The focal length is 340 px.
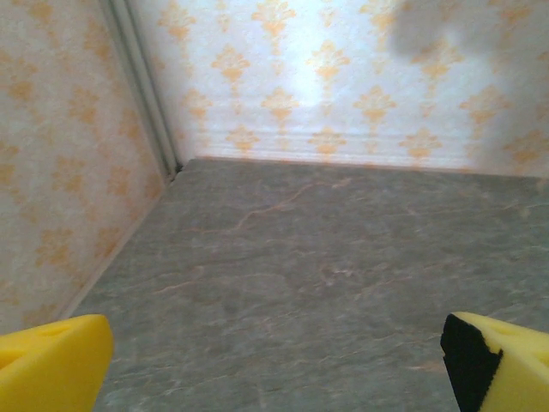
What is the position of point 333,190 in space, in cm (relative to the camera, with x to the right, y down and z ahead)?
(9.4, -2.5, 50.4)

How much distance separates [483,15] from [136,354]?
53.8 centimetres

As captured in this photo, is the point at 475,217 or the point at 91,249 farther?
the point at 91,249

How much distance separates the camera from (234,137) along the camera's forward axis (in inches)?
23.00

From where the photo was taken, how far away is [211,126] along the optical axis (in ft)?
1.910

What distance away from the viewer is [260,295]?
372 mm

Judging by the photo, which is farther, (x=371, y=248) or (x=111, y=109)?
(x=111, y=109)

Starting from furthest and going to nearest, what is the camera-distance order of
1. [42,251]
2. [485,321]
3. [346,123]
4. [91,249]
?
[346,123]
[91,249]
[42,251]
[485,321]

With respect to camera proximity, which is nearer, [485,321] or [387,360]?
[485,321]

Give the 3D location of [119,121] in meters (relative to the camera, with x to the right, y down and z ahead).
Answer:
(-0.231, -0.131, 0.515)

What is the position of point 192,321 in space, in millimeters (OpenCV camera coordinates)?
(-82, 121, 356)

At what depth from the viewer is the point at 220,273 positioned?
402 millimetres

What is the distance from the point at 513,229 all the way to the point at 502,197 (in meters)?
0.063

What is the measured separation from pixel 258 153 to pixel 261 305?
0.302 m

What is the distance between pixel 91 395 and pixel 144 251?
0.376 meters

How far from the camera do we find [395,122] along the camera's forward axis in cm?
49.9

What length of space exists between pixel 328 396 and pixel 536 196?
1.276 feet

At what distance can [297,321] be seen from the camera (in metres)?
0.343

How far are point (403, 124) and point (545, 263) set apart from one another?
249 millimetres

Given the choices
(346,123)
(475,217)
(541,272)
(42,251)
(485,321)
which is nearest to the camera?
(485,321)

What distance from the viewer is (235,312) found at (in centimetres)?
36.0

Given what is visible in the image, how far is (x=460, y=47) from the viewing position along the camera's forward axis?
16.51 inches

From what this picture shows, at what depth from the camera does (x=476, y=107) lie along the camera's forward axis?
458 millimetres
